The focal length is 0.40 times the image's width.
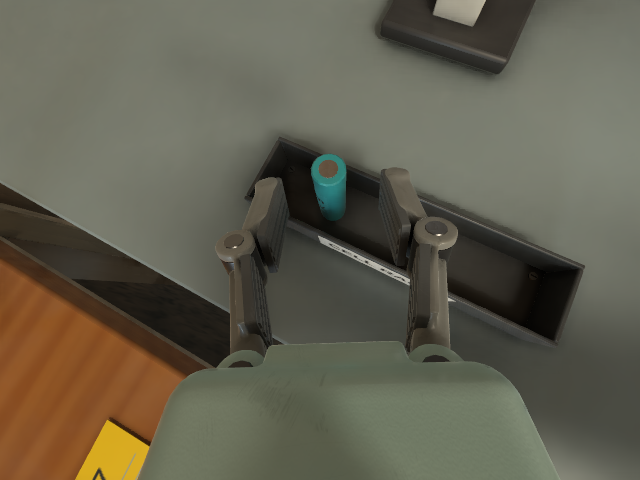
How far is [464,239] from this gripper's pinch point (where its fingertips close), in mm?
108

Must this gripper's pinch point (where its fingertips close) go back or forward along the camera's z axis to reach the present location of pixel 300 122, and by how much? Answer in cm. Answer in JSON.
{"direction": "forward", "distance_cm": 8.4}

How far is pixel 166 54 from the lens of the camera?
245 millimetres

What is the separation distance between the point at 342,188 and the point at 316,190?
1.5 cm

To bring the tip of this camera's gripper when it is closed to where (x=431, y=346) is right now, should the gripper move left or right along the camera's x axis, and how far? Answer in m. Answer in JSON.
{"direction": "right", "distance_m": 0.022}

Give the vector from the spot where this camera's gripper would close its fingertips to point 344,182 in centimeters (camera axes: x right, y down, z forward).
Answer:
(0.7, -1.4, 0.7)

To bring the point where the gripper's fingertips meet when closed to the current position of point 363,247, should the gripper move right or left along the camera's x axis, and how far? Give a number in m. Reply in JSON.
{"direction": "right", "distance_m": 0.025}

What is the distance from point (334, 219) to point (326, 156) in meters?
0.063

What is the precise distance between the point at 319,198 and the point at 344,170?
0.096 ft

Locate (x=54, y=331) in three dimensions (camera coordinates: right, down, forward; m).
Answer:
(-0.198, 0.068, 0.202)

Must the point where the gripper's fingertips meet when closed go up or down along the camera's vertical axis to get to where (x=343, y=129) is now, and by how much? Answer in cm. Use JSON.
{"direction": "up", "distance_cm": 7.2}

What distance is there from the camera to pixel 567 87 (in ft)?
0.676

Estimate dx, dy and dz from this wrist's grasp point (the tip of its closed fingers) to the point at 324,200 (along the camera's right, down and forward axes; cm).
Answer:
(-0.4, -0.7, 2.1)

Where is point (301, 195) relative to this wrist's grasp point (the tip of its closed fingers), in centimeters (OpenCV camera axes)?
(-2.0, -1.7, 6.8)

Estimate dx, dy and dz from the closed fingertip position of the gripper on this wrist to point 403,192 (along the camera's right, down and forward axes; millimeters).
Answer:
(30, -4, -19)

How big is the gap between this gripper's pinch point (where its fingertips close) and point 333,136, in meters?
0.103

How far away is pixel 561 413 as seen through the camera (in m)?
0.164

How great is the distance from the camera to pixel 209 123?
0.743 feet

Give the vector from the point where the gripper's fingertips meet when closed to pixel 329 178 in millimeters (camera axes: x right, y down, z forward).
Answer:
(-2, -14, -1)

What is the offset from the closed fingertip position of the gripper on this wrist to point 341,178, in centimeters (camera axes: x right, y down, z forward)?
(0.4, -1.4, -0.1)
